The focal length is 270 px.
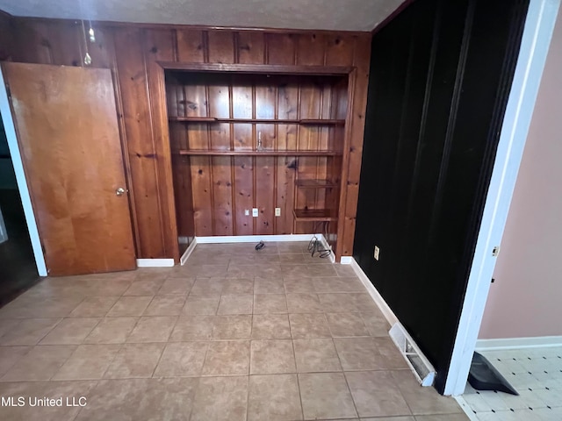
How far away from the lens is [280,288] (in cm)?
263

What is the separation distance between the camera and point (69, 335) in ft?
6.48

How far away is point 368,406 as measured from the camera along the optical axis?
1483 mm

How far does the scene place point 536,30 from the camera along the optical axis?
3.49ft

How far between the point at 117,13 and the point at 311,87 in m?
2.02

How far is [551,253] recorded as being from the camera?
1.71 metres

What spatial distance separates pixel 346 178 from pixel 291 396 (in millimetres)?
2064

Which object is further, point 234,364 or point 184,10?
point 184,10

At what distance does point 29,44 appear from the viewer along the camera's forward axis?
7.89 feet

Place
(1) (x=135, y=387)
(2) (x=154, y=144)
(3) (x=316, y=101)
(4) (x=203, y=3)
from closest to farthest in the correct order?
(1) (x=135, y=387), (4) (x=203, y=3), (2) (x=154, y=144), (3) (x=316, y=101)

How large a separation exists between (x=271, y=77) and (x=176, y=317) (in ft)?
9.00

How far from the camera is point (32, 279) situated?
263cm

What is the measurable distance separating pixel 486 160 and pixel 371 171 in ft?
4.56

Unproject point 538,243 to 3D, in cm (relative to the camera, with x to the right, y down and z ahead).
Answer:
(161, 21, 168)

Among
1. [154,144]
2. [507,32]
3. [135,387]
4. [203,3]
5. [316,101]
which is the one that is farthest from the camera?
[316,101]

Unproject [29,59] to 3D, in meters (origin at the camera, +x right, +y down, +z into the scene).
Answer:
(-2.26, -1.36, 2.43)

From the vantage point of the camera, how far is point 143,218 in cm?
291

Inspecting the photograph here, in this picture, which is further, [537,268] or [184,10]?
[184,10]

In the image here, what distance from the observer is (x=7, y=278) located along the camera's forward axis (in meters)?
2.41

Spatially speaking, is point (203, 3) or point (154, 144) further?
point (154, 144)

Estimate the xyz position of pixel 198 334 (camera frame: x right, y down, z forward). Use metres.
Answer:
(-0.61, 0.92, 2.00)

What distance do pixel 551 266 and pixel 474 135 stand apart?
3.83 ft

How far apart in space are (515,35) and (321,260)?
2.56 meters
